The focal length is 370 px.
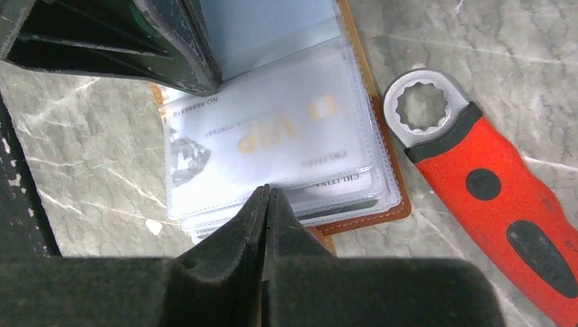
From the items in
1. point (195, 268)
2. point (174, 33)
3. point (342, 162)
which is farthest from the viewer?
point (342, 162)

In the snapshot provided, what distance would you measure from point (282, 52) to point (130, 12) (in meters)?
0.064

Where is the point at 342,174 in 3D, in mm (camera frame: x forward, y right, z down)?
(143, 21, 4)

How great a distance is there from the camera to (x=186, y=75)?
15.0 centimetres

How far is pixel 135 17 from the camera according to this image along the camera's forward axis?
0.116 metres

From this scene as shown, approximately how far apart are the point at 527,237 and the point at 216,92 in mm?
145

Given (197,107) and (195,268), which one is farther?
(197,107)

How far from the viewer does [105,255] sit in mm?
224

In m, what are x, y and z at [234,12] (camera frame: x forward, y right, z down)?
(0.160, -0.024, -0.066)

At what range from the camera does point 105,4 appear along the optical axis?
0.111 meters

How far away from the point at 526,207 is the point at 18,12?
183 mm

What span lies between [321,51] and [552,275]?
133 mm

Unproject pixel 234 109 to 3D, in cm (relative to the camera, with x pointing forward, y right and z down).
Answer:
(16.3, -2.4, -2.4)

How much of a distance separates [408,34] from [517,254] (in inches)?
4.03

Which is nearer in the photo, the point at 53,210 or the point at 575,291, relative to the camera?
the point at 575,291

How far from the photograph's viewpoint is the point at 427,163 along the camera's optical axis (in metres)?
0.156

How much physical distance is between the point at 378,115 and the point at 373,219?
49 millimetres

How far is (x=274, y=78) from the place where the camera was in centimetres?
15.8

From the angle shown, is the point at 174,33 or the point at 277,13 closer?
the point at 174,33

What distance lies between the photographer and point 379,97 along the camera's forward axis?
0.539ft

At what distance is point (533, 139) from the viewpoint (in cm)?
15.6

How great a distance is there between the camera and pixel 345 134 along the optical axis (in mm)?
144

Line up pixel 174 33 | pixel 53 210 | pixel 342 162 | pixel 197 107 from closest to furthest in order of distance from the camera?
pixel 174 33 → pixel 342 162 → pixel 197 107 → pixel 53 210
